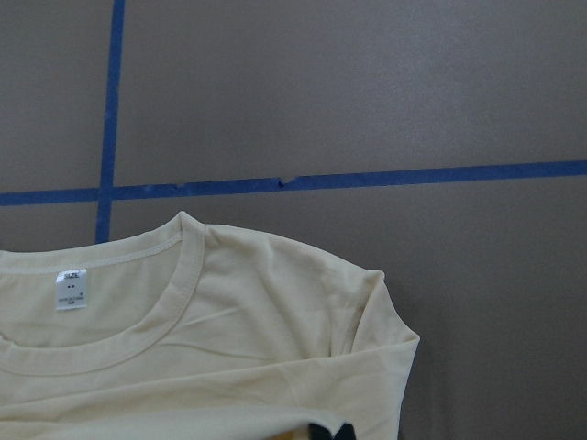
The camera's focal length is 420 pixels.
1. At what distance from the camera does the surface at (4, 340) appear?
~28.4 cm
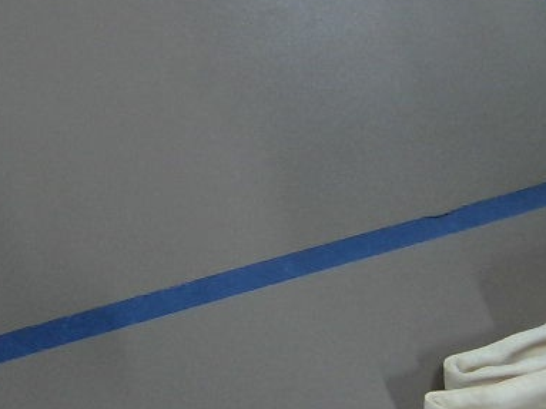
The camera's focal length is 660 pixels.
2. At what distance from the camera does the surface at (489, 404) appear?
~27.2 cm
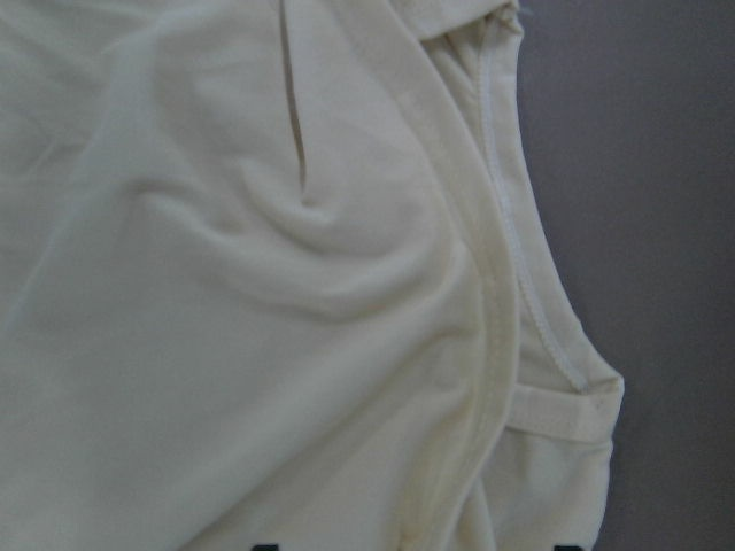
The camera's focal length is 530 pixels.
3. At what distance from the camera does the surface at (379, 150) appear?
~20.4 cm
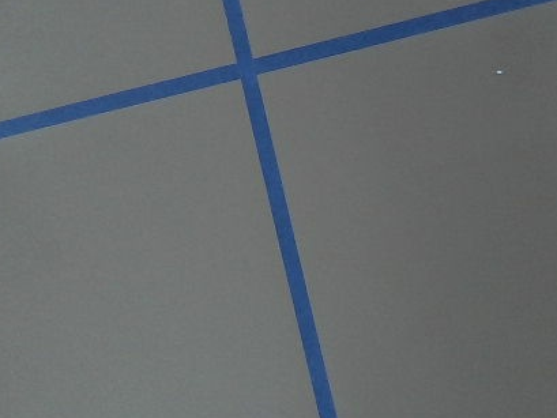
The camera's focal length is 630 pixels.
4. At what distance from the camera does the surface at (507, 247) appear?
~36.5 cm
